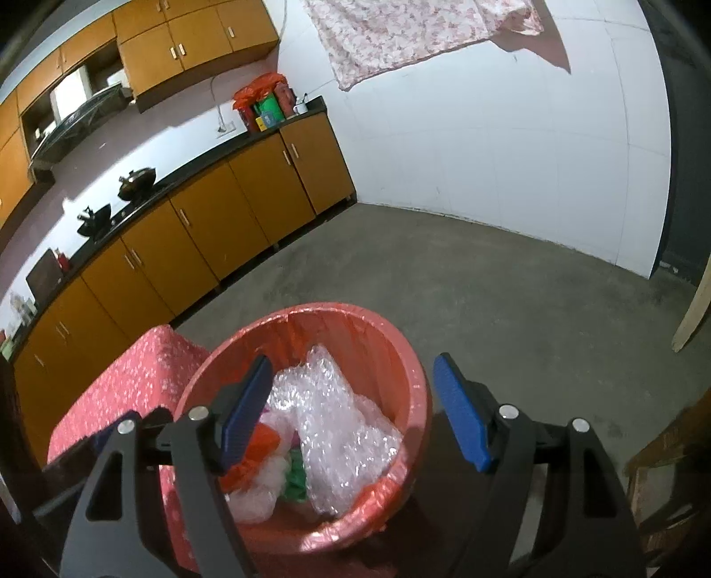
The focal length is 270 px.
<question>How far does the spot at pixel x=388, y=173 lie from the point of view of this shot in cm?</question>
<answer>155cm</answer>
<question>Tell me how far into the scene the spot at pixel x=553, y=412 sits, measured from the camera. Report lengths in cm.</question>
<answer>49cm</answer>
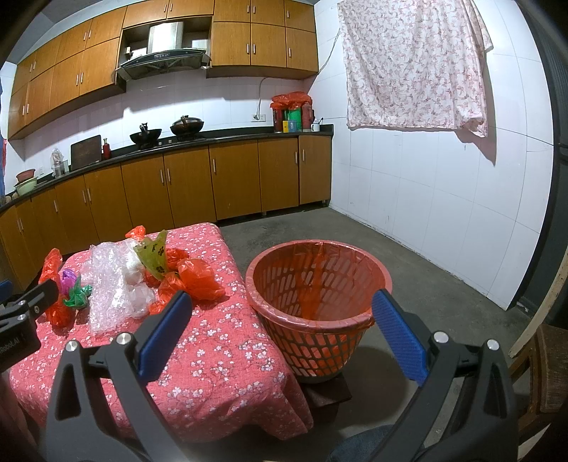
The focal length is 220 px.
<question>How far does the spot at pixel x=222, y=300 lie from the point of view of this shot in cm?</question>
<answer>34cm</answer>
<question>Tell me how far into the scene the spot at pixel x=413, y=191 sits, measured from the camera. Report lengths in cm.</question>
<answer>125cm</answer>
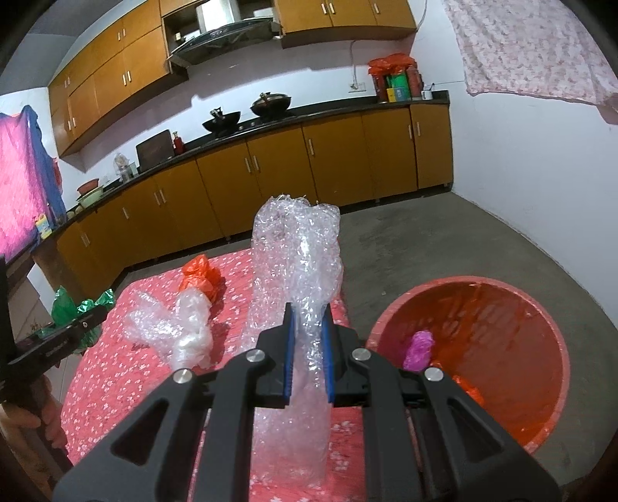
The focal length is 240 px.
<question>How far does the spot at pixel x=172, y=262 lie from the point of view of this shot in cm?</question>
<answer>174cm</answer>
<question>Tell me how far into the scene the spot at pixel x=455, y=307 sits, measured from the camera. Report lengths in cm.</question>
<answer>31cm</answer>
